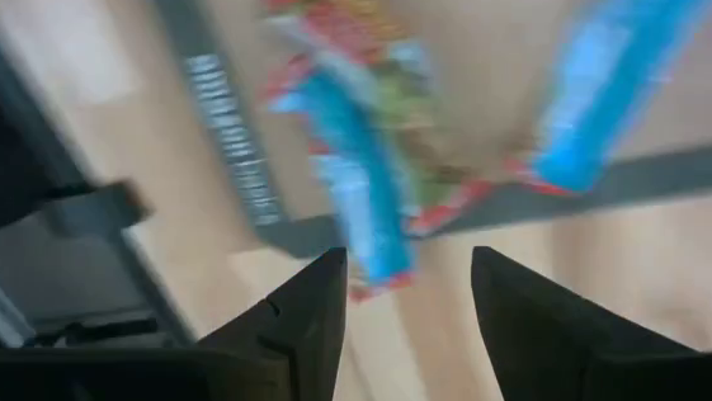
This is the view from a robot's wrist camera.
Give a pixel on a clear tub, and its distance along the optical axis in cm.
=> This image doesn't seem to have a clear tub in it.
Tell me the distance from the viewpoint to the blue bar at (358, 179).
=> 19.3 centimeters
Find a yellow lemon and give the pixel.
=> I can't answer that: there isn't a yellow lemon in the photo.
